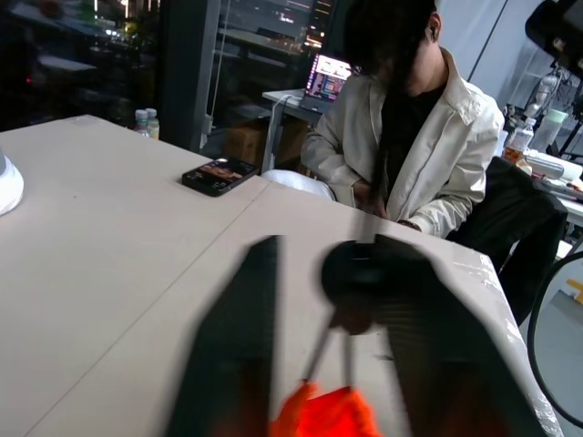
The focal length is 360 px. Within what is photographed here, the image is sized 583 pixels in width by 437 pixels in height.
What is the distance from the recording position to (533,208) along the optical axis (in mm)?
859

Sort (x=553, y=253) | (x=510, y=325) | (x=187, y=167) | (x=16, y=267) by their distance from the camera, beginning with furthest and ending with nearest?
(x=553, y=253) → (x=187, y=167) → (x=510, y=325) → (x=16, y=267)

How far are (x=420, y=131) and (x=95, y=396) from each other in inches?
32.05

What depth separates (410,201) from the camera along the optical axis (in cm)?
88.1

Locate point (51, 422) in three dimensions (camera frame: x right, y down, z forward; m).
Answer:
(-0.152, 0.128, 0.225)

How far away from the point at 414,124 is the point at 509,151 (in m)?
0.677

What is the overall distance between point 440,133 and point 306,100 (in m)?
0.812

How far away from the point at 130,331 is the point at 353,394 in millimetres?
228

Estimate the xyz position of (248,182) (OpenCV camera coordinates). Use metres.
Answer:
(-0.074, -0.065, 0.616)

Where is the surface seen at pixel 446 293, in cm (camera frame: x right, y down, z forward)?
(3.3, 1.6, 7.7)

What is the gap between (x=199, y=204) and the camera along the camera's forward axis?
1.684 feet

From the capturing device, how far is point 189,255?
40.3 cm

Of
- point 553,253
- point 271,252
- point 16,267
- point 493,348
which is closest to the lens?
point 493,348

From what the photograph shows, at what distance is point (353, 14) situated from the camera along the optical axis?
0.751m

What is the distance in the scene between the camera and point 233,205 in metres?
0.535

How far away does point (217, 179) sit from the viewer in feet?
1.864

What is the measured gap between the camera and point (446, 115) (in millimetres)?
825

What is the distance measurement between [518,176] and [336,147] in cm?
49.6

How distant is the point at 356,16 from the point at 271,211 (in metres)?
0.489

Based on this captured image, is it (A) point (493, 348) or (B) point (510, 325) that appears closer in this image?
(A) point (493, 348)

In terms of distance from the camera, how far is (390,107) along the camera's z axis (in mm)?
883

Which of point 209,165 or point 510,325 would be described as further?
point 209,165

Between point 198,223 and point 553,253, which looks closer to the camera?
point 198,223
